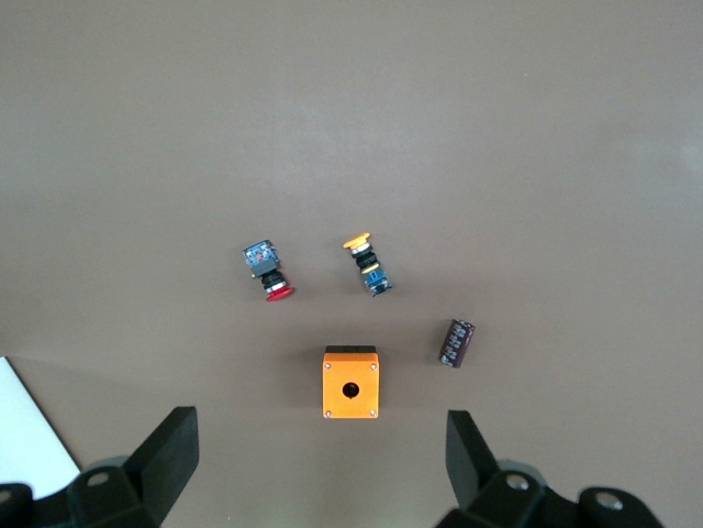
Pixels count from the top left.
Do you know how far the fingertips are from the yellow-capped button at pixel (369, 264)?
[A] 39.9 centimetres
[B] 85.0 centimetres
A
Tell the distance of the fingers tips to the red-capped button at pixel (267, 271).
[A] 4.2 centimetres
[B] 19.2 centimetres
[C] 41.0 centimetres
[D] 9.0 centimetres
C
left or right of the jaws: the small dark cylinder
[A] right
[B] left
A
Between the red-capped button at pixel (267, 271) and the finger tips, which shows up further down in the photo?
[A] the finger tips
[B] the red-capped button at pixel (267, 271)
A
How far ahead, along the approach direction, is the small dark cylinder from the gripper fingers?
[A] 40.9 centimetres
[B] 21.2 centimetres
A
